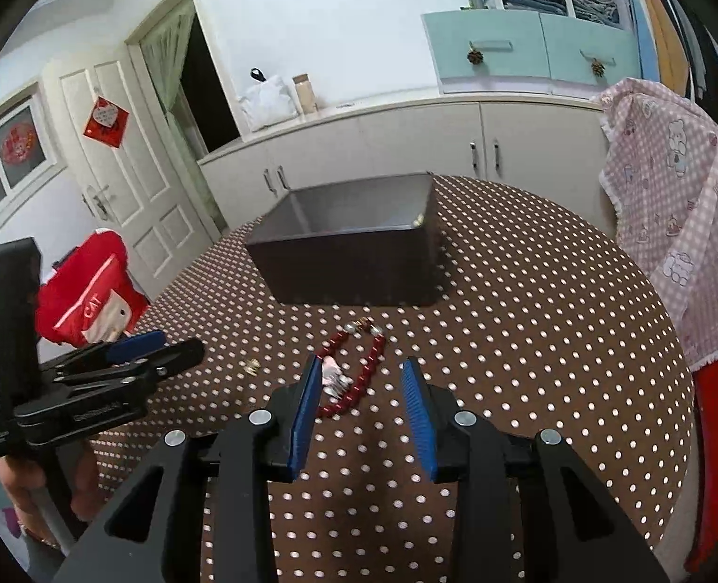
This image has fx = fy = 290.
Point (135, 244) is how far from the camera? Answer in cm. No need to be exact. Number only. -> 142
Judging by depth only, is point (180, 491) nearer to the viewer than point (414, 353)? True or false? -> true
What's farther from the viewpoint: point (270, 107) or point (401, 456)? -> point (270, 107)
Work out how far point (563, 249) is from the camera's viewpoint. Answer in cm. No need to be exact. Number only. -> 21
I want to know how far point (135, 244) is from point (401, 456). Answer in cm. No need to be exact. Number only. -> 196
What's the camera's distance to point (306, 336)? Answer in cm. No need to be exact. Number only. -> 22
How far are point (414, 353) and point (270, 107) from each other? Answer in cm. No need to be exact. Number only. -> 139
